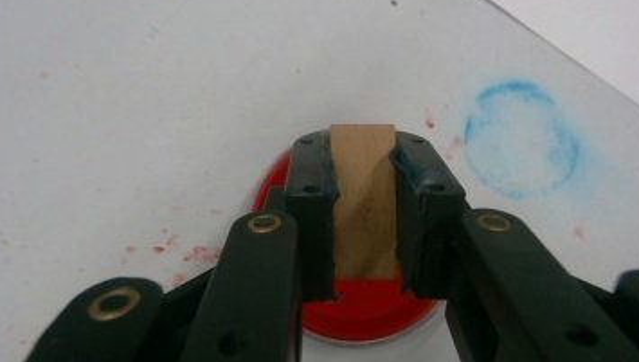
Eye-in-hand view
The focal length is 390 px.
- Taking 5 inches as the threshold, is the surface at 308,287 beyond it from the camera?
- No
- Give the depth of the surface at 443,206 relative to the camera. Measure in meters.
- Around 0.080 meters
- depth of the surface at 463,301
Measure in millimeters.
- Around 78 millimeters
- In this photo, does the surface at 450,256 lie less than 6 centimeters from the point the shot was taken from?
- No
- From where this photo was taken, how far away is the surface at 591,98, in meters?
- Around 0.155 meters
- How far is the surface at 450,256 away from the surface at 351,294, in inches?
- Around 2.3 inches
